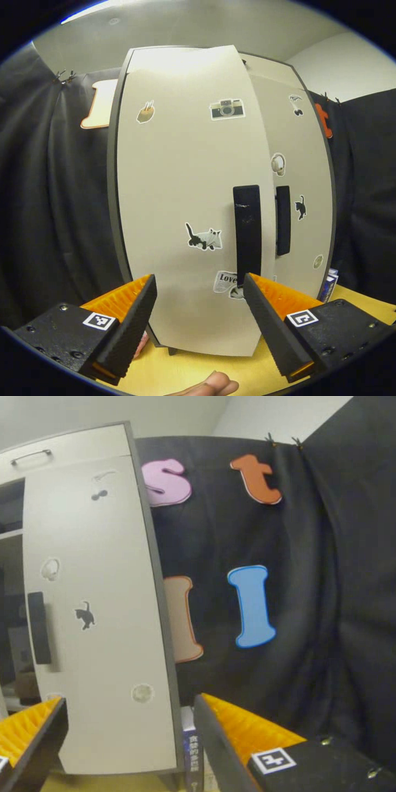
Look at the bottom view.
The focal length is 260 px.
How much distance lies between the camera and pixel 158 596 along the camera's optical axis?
0.464 meters

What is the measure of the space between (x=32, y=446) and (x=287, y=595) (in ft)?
3.316

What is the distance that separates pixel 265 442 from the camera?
3.144ft

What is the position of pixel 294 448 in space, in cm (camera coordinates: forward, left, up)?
(97.0, -54.0, 78.4)

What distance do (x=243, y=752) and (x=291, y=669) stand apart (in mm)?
958

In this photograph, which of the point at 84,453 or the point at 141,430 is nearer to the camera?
the point at 84,453

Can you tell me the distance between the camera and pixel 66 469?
45.6 cm

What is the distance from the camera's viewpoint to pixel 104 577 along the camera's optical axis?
1.457 ft

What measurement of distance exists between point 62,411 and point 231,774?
217.0cm

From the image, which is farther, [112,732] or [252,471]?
[252,471]

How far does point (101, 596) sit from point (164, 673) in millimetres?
203

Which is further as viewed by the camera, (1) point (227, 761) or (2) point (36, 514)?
(2) point (36, 514)

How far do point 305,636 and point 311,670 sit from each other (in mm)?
181

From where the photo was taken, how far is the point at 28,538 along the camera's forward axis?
422mm

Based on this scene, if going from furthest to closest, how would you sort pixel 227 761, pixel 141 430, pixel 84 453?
pixel 141 430
pixel 84 453
pixel 227 761

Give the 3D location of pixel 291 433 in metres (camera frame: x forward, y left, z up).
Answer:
(1.040, -0.597, 0.968)

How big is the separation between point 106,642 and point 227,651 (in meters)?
0.542

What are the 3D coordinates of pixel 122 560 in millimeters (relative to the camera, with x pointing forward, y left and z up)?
(456, 142, 73)

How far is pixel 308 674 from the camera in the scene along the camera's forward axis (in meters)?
0.949

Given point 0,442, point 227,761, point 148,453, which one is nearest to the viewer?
point 227,761

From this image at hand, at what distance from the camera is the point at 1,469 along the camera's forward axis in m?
0.421

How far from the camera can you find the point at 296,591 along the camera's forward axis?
927 mm

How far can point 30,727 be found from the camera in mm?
82
